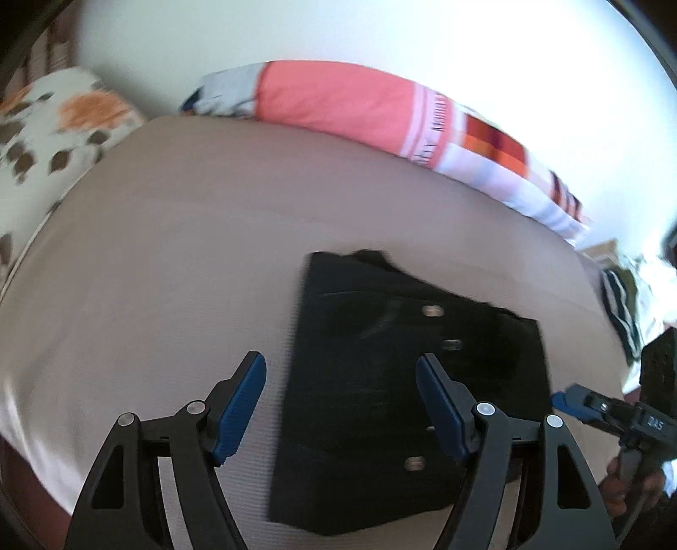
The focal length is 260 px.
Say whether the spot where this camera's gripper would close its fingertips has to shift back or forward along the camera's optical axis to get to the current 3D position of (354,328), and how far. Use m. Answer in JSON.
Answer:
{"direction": "forward", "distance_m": 0.070}

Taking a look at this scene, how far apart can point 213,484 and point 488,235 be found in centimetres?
46.2

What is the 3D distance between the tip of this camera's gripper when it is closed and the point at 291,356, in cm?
7.2

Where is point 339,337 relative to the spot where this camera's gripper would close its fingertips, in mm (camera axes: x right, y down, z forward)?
(0, 5, 66)

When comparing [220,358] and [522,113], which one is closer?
[220,358]

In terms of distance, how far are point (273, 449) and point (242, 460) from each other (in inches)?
0.97

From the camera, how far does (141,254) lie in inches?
8.07

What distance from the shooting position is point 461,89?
1.223 ft

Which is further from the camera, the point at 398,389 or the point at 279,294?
the point at 279,294

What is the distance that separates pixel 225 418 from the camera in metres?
0.068

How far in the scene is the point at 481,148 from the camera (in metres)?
0.388

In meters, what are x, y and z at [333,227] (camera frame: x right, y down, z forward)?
(-0.007, -0.066, 0.290)

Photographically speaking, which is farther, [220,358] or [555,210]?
[555,210]

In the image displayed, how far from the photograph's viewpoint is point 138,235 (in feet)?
0.704

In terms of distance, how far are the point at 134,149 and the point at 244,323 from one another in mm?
387

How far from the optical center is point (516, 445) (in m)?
0.056

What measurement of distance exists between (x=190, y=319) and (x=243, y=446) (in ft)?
0.359

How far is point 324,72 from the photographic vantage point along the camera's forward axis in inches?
13.88

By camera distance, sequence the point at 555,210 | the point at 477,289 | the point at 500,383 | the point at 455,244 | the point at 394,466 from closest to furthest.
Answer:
1. the point at 394,466
2. the point at 500,383
3. the point at 477,289
4. the point at 455,244
5. the point at 555,210

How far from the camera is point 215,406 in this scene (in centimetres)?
7.2

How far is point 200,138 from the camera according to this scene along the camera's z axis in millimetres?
343

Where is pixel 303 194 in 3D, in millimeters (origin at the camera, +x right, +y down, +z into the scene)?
(-45, -114, 311)

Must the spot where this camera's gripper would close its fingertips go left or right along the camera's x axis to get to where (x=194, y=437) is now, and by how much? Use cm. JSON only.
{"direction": "left", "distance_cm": 4.1}

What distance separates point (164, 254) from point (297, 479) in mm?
229

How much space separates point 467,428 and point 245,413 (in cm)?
7.7

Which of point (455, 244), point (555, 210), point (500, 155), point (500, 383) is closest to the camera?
point (500, 383)

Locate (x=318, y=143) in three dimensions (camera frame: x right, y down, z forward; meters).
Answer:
(-0.037, -0.249, 0.405)
